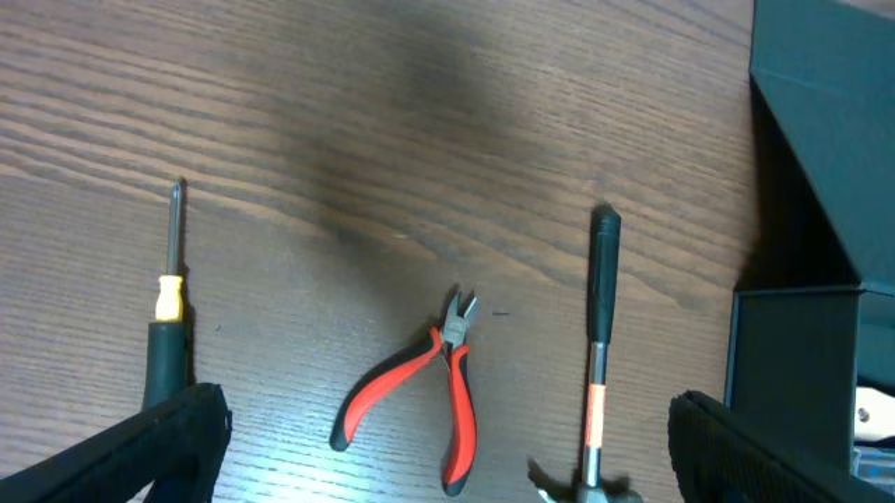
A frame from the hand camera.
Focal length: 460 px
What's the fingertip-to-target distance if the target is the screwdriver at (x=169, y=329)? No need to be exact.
About 7 inches
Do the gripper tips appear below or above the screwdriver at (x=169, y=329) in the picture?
Below
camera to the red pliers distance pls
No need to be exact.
About 10 inches
